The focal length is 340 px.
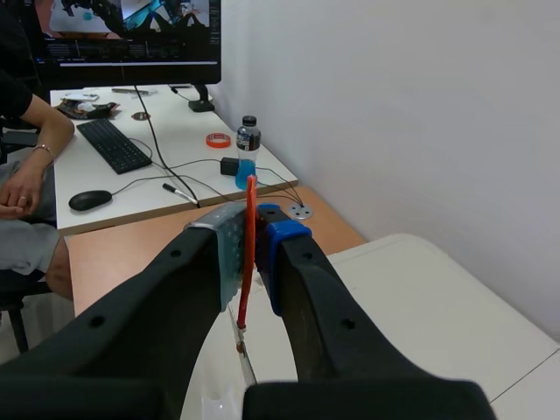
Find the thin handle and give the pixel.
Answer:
(248, 262)

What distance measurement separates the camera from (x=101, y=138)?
1.19 meters

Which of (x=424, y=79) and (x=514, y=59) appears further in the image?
(x=424, y=79)

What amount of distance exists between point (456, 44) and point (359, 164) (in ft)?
1.18

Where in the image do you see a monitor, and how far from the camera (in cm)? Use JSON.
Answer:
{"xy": [131, 31], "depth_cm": 111.9}

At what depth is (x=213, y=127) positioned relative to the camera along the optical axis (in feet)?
4.57

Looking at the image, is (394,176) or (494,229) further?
(394,176)

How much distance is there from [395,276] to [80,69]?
1173 millimetres

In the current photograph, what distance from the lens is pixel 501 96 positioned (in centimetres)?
56.3

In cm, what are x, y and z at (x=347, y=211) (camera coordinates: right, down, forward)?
(17.9, 1.0, 98.3)

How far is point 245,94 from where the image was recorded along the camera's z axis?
4.500 ft

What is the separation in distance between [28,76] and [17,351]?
144.4 cm

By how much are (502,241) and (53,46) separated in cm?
132.8

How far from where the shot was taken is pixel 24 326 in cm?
125.4

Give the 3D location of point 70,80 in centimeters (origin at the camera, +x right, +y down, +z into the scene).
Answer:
(-71.2, -42.1, 112.1)

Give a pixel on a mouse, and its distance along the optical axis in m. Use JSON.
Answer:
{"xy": [89, 200], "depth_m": 0.905}

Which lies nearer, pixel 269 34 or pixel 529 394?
pixel 529 394

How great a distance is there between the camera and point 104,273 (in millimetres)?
755

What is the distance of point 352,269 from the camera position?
0.53 m

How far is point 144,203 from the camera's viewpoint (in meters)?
0.95

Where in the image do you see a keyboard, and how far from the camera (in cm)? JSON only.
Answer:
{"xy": [109, 144], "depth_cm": 115.9}
